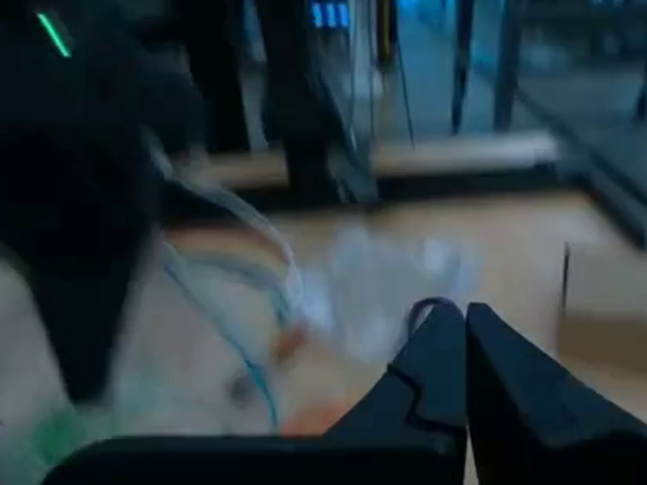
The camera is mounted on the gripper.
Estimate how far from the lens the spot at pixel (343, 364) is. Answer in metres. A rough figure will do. Somewhere near 0.46 metres.
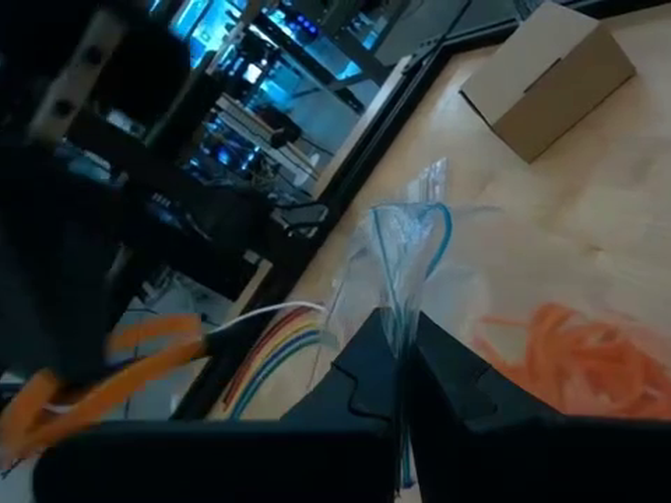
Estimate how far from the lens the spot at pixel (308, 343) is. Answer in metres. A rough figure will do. Somewhere near 0.52 metres.
